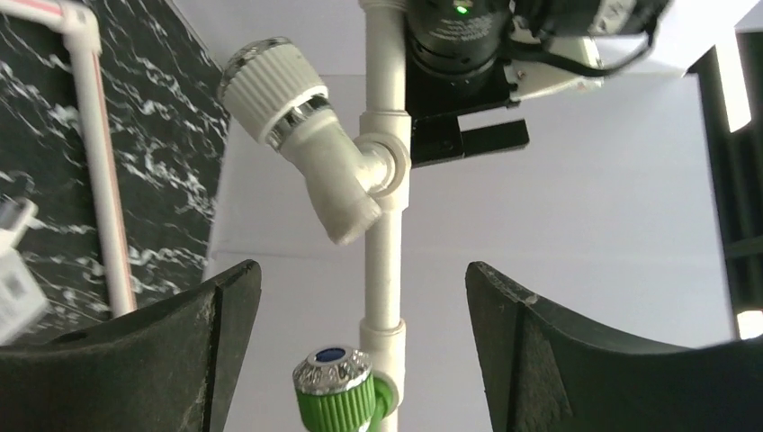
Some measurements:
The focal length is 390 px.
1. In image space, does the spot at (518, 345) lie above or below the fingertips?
below
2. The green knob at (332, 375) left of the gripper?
yes
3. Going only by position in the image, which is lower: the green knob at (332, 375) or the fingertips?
the green knob at (332, 375)
